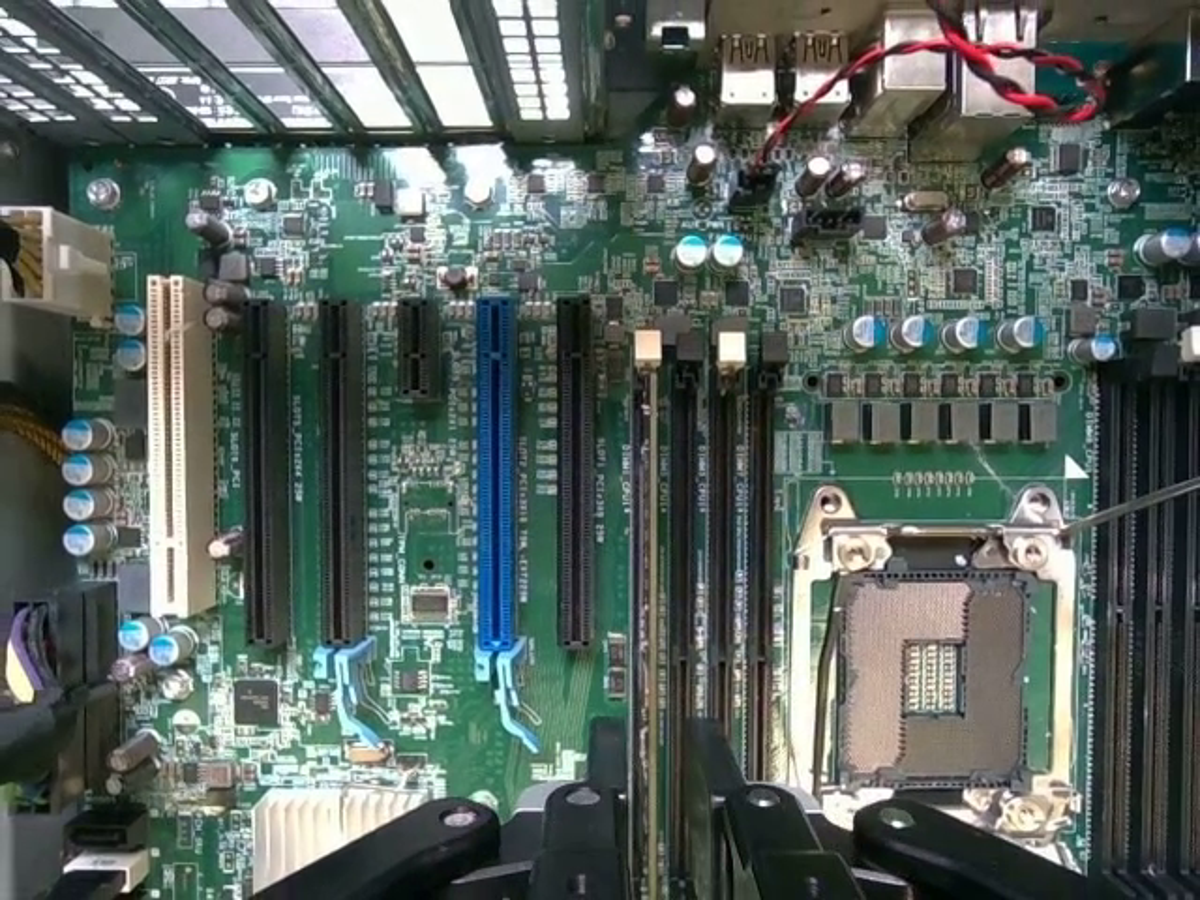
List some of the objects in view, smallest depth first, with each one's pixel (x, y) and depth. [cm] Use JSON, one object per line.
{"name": "white PCI slot", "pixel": [180, 347], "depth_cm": 18.2}
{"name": "cylindrical capacitor", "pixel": [1013, 164], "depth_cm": 18.2}
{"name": "cylindrical capacitor", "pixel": [949, 224], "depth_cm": 18.3}
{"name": "cylindrical capacitor", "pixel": [850, 175], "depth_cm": 18.3}
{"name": "cylindrical capacitor", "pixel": [816, 169], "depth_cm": 18.4}
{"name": "black PCIe slot", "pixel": [342, 329], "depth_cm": 18.6}
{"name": "cylindrical capacitor", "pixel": [207, 227], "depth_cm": 18.7}
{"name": "cylindrical capacitor", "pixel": [1169, 246], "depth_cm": 18.7}
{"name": "cylindrical capacitor", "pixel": [700, 169], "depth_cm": 18.7}
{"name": "cylindrical capacitor", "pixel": [1022, 334], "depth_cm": 18.8}
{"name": "cylindrical capacitor", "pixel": [960, 334], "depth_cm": 18.8}
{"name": "cylindrical capacitor", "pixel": [690, 254], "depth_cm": 18.8}
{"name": "cylindrical capacitor", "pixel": [79, 469], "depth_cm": 18.9}
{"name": "cylindrical capacitor", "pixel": [81, 434], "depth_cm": 18.9}
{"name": "cylindrical capacitor", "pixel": [81, 503], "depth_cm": 18.9}
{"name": "cylindrical capacitor", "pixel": [79, 540], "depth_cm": 19.0}
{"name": "black PCIe slot", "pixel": [576, 390], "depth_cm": 19.0}
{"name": "cylindrical capacitor", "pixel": [177, 645], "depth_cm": 19.2}
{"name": "black PCIe slot", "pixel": [265, 428], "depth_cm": 19.2}
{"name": "cylindrical capacitor", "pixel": [143, 747], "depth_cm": 19.4}

